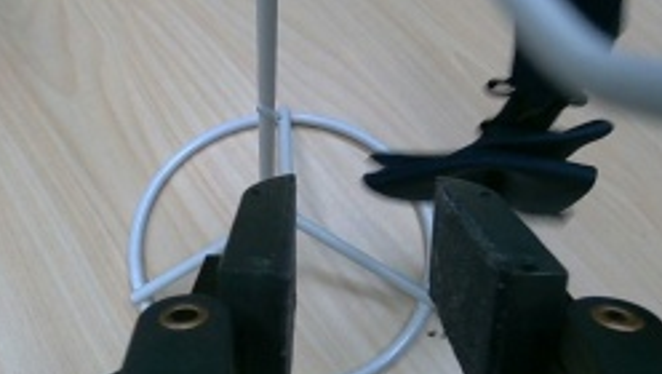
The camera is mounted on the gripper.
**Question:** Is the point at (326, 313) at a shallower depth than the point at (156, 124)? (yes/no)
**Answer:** Yes.

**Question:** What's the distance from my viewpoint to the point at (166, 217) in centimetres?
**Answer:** Along the camera's viewing axis, the point at (166, 217) is 26.2 centimeters out.

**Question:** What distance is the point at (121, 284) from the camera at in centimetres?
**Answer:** The scene depth at the point at (121, 284) is 24.4 centimeters.

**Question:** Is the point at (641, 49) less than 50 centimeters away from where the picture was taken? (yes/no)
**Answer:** Yes.

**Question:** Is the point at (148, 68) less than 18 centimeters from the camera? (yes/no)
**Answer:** No.

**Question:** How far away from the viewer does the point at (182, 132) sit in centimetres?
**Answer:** From where the picture was taken, the point at (182, 132) is about 28.5 centimeters away.

